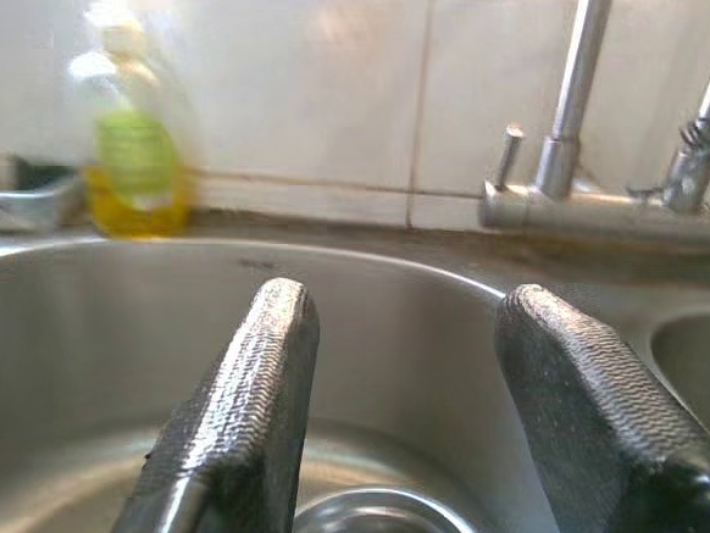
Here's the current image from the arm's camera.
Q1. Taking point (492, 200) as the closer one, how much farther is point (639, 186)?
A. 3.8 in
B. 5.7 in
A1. A

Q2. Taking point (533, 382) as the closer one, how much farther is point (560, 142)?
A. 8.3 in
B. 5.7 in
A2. A

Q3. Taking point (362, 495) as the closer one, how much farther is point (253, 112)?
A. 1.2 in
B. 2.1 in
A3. B

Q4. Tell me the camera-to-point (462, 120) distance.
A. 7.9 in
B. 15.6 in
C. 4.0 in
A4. B

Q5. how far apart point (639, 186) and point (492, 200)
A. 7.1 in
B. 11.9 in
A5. A

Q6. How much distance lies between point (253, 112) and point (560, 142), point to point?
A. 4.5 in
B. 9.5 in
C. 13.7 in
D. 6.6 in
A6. B

